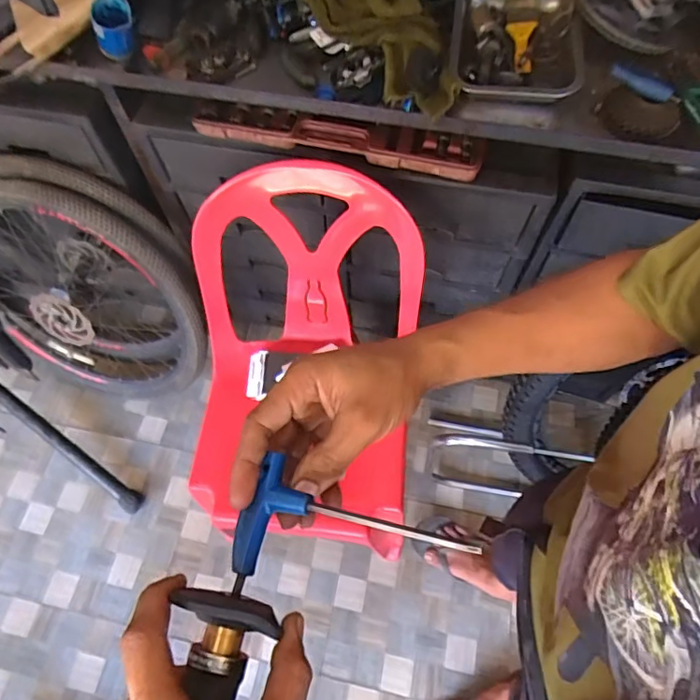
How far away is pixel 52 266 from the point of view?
1302mm

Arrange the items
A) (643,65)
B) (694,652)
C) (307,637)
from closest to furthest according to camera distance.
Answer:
(694,652) → (643,65) → (307,637)

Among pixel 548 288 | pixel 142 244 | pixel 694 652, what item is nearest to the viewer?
pixel 694 652

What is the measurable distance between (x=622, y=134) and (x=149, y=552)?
1339mm

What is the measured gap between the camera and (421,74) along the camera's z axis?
752 millimetres

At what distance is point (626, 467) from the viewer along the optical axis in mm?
399

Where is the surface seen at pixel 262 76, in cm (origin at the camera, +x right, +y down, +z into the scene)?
(-13.0, -40.8, 76.4)

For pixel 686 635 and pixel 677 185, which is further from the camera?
pixel 677 185

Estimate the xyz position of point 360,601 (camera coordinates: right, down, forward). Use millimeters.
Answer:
(25, 566, 1279)

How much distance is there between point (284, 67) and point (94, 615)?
1.263m

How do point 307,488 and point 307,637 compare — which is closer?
point 307,488

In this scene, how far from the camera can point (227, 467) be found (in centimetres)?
100.4

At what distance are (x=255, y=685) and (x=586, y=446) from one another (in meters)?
0.958

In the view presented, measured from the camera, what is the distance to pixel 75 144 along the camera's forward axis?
38.69 inches

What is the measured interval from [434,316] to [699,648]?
1.028m

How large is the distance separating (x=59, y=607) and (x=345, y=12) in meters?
1.399

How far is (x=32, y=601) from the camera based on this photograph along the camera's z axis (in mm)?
1314

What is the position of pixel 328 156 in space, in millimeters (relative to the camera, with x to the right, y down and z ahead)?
(-36, -314, 844)

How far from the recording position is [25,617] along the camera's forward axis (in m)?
1.301

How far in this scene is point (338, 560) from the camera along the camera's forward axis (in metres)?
1.341

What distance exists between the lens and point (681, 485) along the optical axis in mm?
297

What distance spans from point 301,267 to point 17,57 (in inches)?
21.28

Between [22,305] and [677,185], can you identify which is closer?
[677,185]
